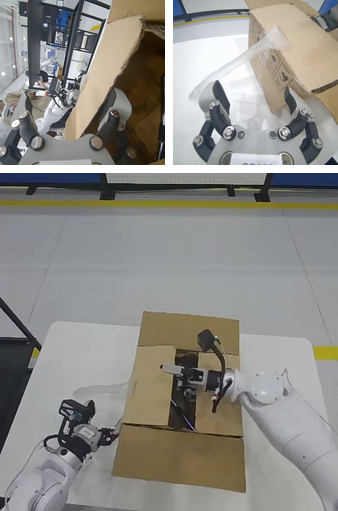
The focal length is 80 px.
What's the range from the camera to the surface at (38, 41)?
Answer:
~70.2 centimetres
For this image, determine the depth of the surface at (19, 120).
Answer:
~6.7 centimetres
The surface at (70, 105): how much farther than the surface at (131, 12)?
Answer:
~25.2 centimetres
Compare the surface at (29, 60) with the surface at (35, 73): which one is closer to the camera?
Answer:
The surface at (29, 60)
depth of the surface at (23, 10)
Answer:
~225.1 centimetres
